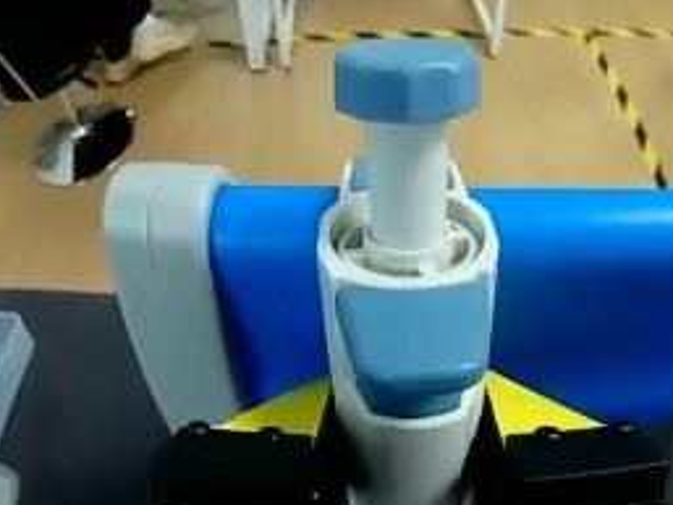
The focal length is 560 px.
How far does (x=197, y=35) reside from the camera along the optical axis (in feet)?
6.454

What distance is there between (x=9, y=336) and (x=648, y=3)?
2466mm

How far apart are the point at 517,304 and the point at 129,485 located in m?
0.316

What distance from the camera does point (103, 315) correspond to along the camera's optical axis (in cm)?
39.9

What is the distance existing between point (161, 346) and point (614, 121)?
173.2cm

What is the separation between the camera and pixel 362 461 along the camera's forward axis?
3.78 inches

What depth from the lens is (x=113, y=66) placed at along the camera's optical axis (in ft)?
5.854

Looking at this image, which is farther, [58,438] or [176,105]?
[176,105]

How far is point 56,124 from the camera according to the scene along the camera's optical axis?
1706mm

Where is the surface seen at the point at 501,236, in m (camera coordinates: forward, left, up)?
(0.097, -0.029, 0.002)

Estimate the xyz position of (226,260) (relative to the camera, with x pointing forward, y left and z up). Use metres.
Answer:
(0.102, 0.020, -0.002)

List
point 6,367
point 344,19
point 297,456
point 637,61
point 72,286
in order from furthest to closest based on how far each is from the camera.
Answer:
point 344,19, point 637,61, point 72,286, point 6,367, point 297,456

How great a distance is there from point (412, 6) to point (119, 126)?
118.6 centimetres

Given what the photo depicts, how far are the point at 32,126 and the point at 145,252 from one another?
202.2cm

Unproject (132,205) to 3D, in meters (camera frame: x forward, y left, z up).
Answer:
(0.098, 0.038, 0.008)

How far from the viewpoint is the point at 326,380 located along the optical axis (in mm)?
117

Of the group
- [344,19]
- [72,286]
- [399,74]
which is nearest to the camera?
[399,74]

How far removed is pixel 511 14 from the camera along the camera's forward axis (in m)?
1.906

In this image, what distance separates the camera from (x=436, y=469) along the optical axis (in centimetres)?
9.3

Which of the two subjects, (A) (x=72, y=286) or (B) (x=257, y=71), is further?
(B) (x=257, y=71)

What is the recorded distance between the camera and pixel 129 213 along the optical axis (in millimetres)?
98

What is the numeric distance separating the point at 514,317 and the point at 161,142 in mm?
1687

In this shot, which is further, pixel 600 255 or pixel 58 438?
pixel 58 438
